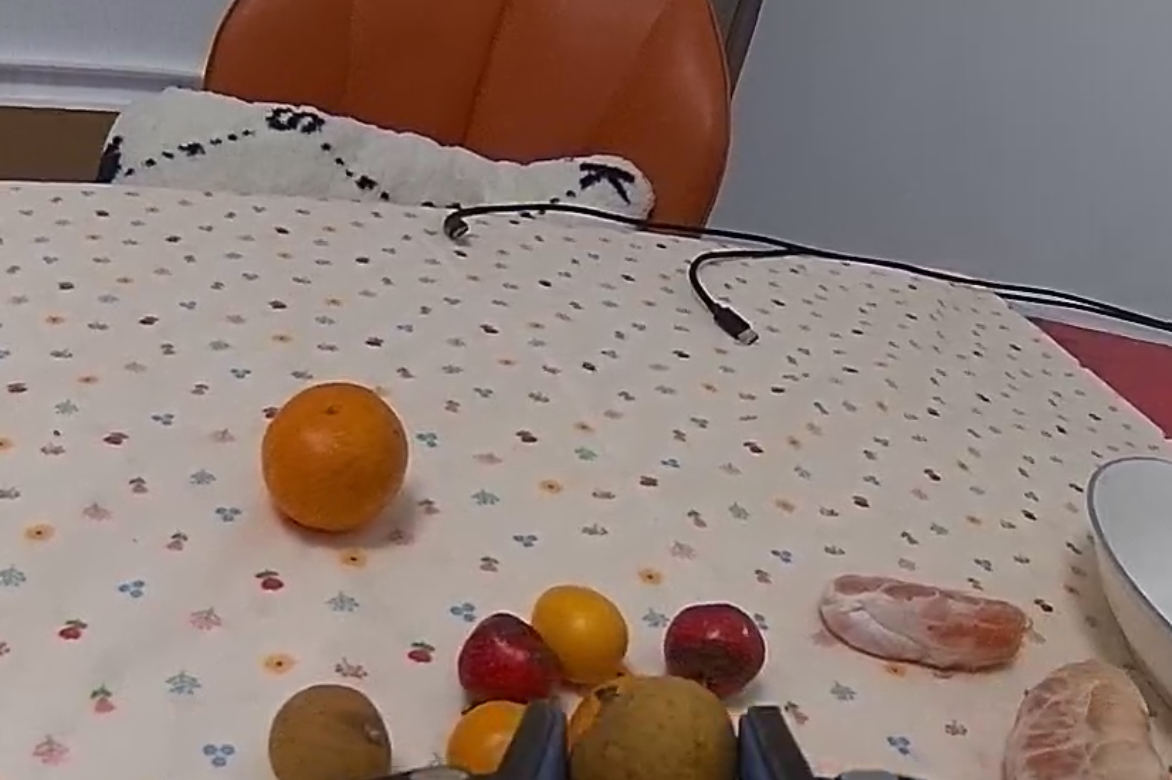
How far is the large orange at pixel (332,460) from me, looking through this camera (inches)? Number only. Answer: 10.8
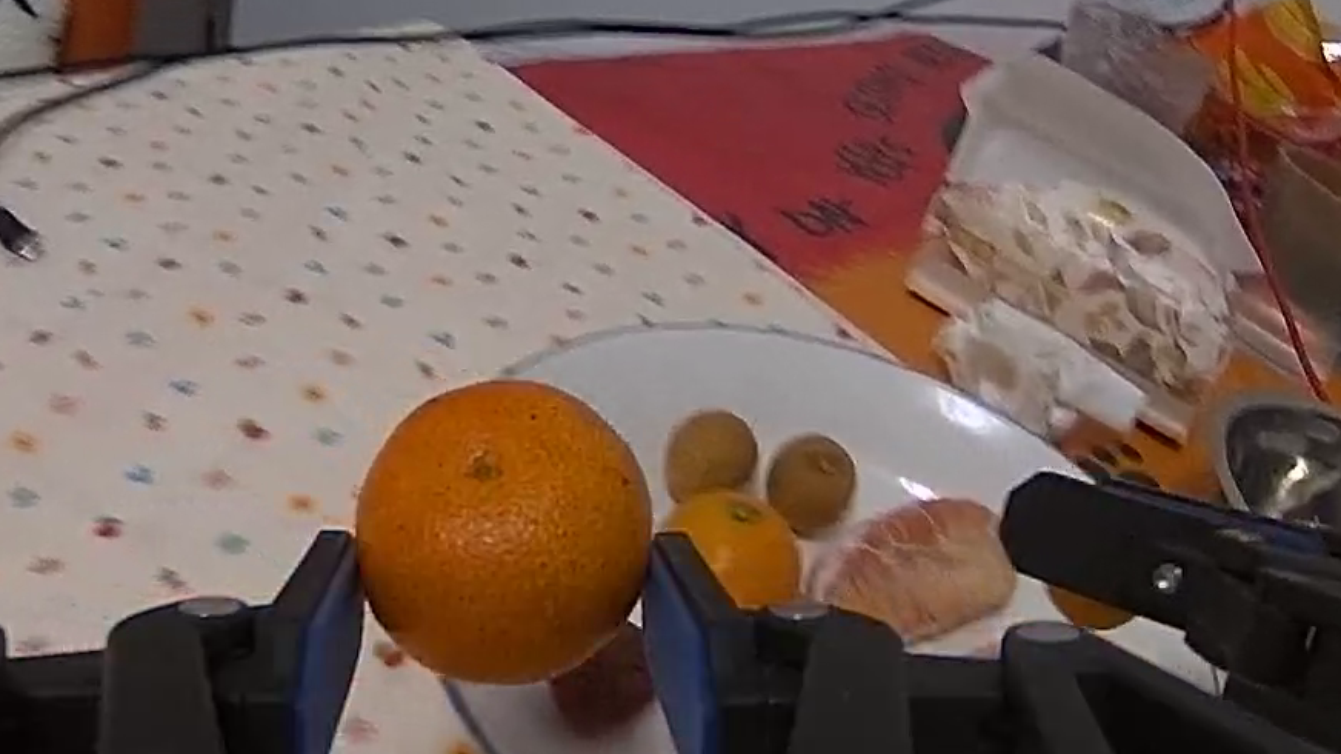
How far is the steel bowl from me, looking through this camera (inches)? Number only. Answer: 13.5
